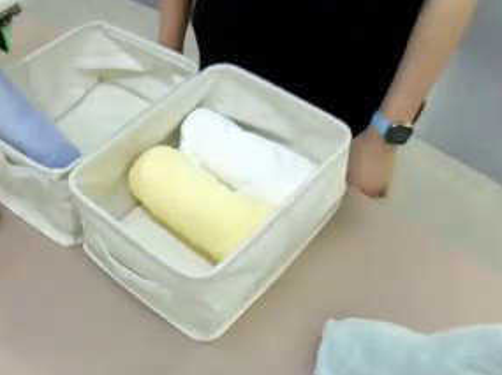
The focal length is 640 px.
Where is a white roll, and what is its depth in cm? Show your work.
Location: (252, 162)
Edges: (229, 185), (254, 134)
Apparent span = √((254 − 229)² + (185 − 134)²) = 57 px
Actual span ≈ 7.4 cm
Depth = focal length × actual span ÷ apparent span = 640 × 7.4 ÷ 57 = 83.1 cm
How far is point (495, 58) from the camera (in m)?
2.428
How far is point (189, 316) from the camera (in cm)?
70.0
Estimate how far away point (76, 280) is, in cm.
78.9
